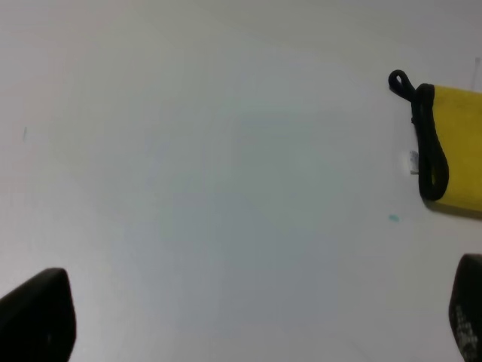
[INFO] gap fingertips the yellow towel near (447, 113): 392 millimetres
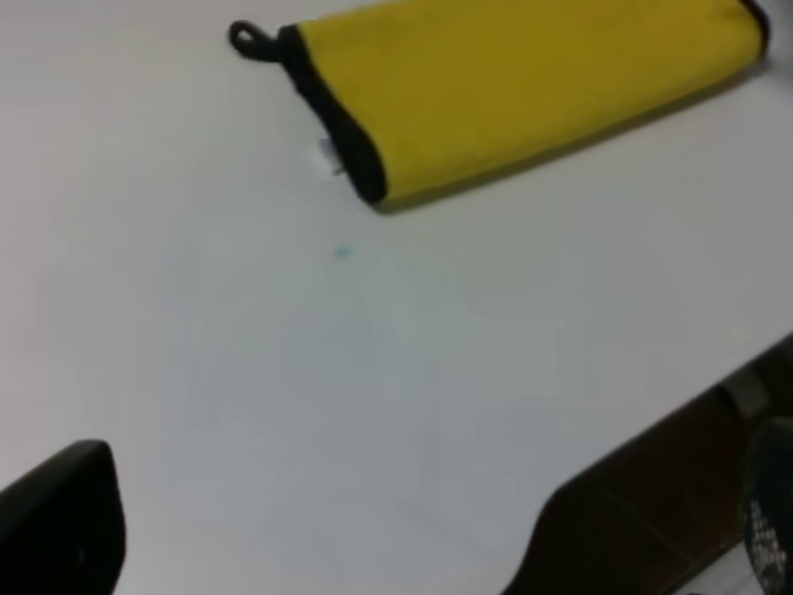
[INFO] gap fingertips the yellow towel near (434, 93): 354 millimetres
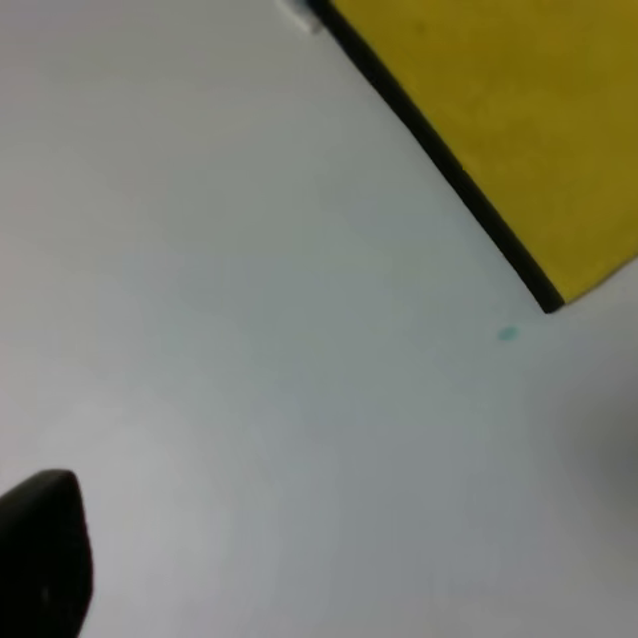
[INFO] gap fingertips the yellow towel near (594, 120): 297 millimetres
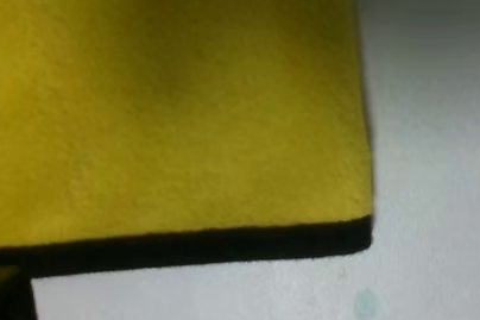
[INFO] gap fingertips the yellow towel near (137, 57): 84 millimetres
